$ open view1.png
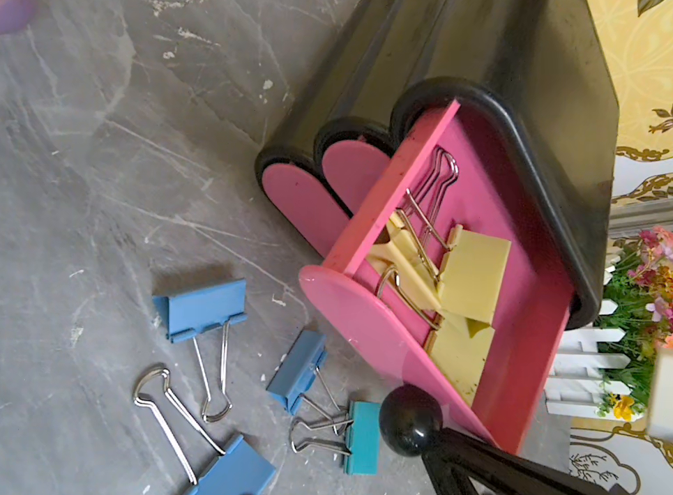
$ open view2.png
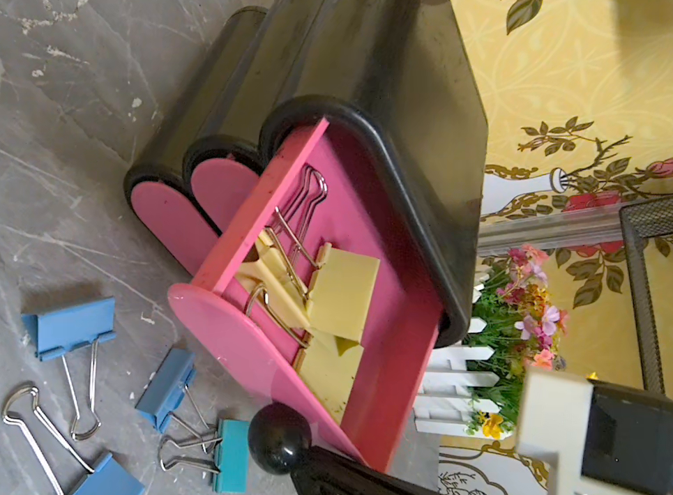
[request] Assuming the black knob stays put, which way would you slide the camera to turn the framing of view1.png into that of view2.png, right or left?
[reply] right
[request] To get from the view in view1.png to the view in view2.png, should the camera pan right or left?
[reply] right
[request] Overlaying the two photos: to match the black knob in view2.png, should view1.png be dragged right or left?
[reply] left
